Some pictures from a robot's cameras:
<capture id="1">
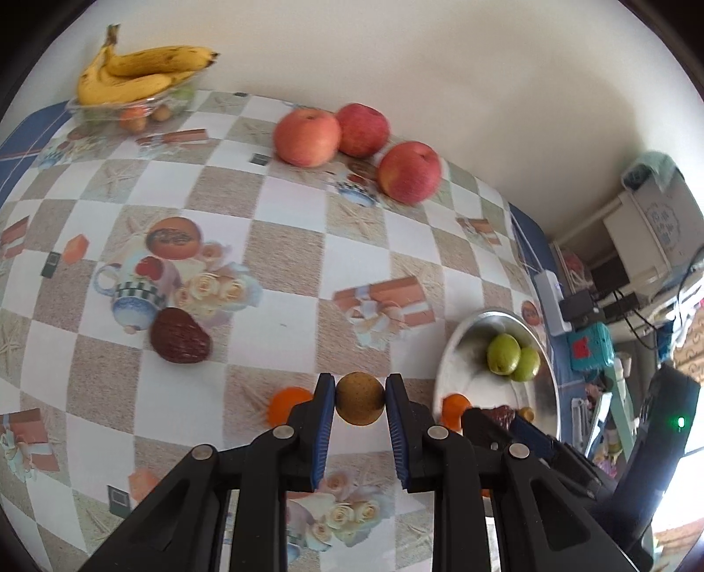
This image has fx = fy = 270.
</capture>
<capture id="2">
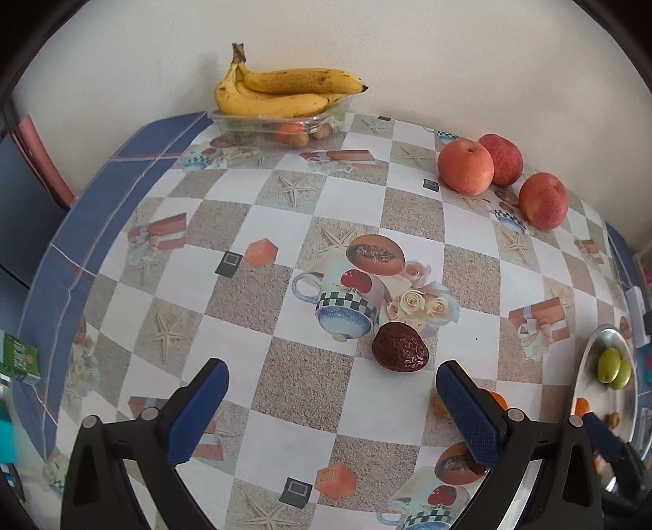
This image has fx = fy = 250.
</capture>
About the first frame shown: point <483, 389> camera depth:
26.1 cm
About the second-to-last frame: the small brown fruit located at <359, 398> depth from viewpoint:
11.6 cm
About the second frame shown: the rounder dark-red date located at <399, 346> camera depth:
15.9 cm
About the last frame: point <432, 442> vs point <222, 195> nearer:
point <432, 442>
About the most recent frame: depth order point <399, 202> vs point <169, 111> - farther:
point <169, 111>
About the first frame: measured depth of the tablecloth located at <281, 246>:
21.5 cm
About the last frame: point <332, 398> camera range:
17.1 cm
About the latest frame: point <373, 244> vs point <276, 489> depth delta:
8.7 cm
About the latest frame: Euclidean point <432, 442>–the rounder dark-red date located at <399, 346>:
8.6 cm
